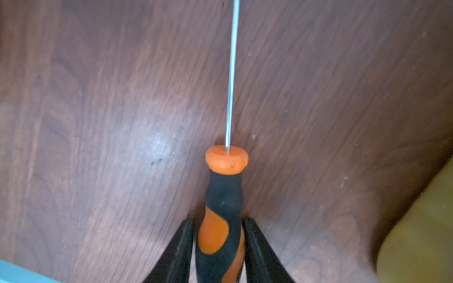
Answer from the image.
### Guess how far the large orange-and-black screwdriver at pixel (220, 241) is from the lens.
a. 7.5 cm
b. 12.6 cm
a

